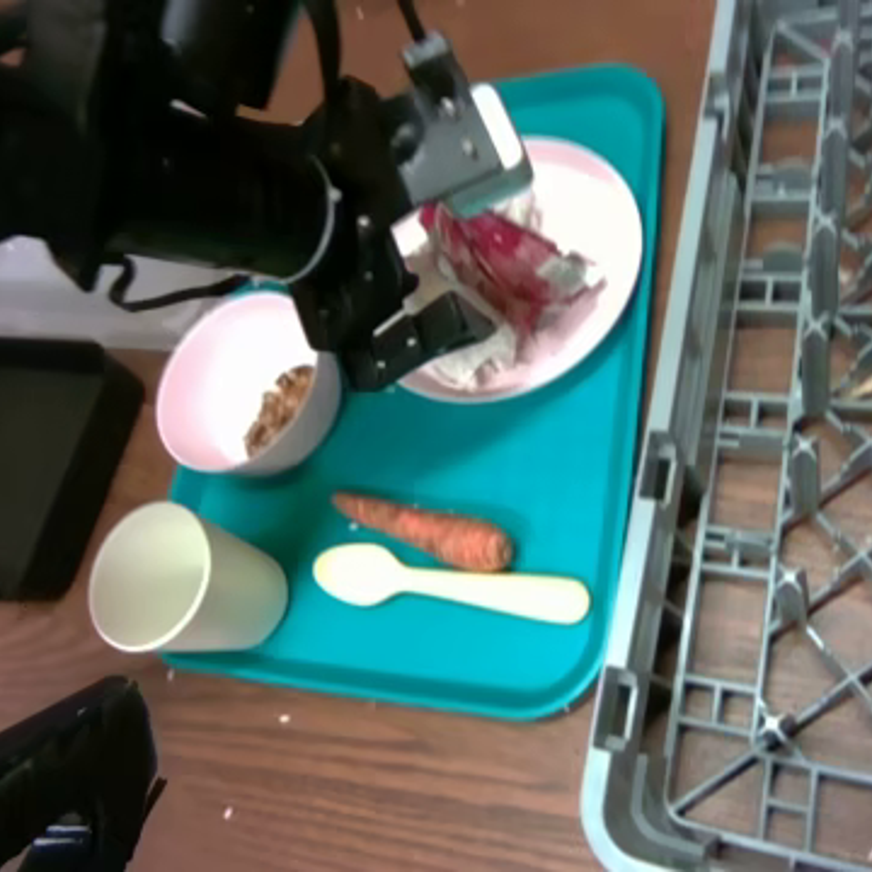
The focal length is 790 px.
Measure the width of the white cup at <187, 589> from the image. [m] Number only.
0.071
